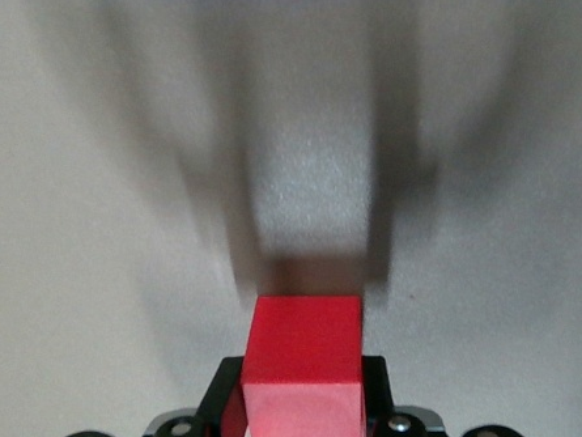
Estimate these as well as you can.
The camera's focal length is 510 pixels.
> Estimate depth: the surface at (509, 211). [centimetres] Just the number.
15.1
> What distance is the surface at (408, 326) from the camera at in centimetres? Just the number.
18.2
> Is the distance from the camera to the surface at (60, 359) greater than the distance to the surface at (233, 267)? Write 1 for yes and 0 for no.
1
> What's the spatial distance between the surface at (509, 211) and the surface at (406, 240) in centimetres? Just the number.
3.3
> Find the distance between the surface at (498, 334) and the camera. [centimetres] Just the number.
18.1
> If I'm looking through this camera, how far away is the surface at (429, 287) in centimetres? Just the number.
17.1
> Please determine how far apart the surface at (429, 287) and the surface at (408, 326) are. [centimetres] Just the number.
2.0
